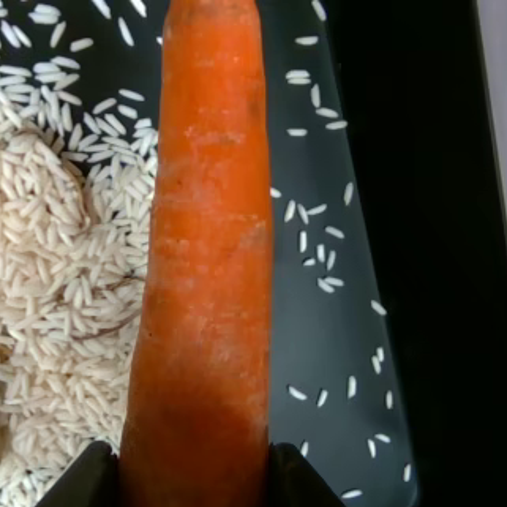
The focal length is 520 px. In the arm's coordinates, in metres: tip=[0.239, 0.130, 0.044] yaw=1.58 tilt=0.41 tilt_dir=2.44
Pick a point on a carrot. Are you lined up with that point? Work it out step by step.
Carrot: at (195, 431)
Going straight down, the gripper lands at: (185, 467)
Offset right in the picture ~ -0.002 m
Offset up in the picture ~ 0.013 m
Picture right, in the arm's axes = (cos(yaw), sin(yaw)) = (cos(1.58), sin(1.58)) = (-0.009, 1.000)
Picture up, in the arm's axes = (-sin(yaw), cos(yaw)) = (-1.000, -0.009)
Move = offset right * picture right + offset up * picture up = -0.002 * (-0.009, 1.000) + 0.013 * (-1.000, -0.009) = (-0.013, -0.002) m
Goal = tip + move = (0.239, 0.130) + (-0.013, -0.002) = (0.226, 0.128) m
Distance to move = sqrt((-0.013)**2 + (-0.002)**2) = 0.013 m
Lined up (within 0.02 m)? 0.013 < 0.02, so yes
